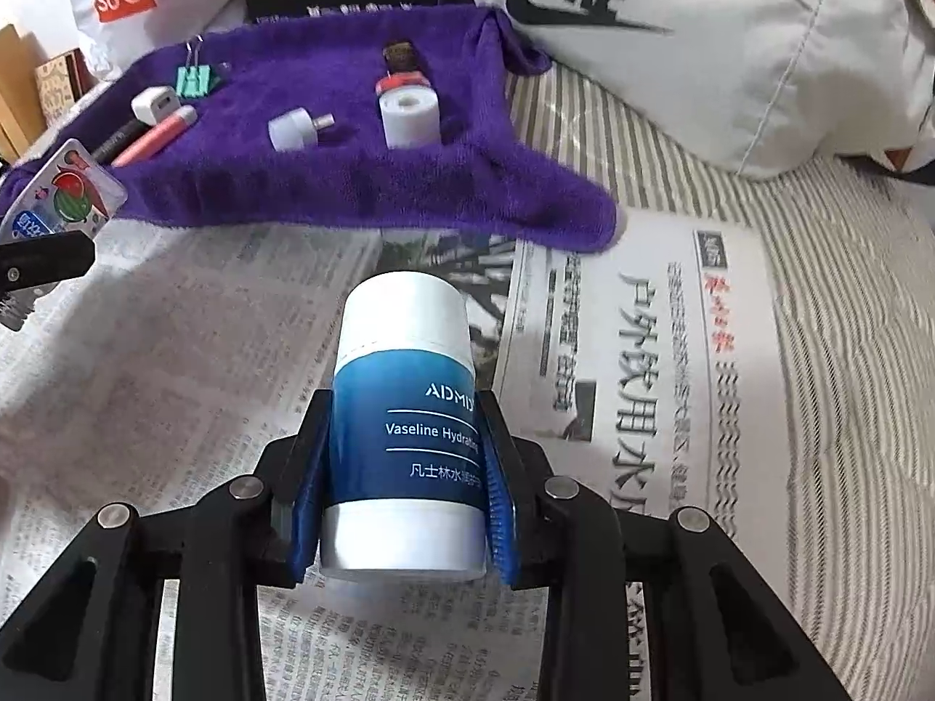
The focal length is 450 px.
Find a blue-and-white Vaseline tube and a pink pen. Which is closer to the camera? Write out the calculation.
Blue-and-white Vaseline tube: pixel (408, 492), depth ≈ 8.3 cm
Pink pen: pixel (166, 131), depth ≈ 27.3 cm
Compare the depths: 8.3 < 27.3
Closer to the camera: blue-and-white Vaseline tube
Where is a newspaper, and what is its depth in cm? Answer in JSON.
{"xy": [146, 383], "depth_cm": 16.3}
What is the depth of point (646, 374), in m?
0.141
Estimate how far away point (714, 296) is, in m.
0.150
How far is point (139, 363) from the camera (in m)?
0.170
